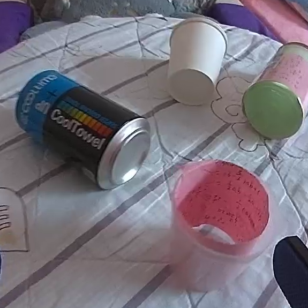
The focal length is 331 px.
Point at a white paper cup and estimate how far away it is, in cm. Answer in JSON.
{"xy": [196, 61], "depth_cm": 34.0}
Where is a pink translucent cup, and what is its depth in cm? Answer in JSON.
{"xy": [216, 225], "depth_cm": 21.5}
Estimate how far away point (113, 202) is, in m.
0.263
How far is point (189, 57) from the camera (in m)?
0.345
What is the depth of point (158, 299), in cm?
20.4
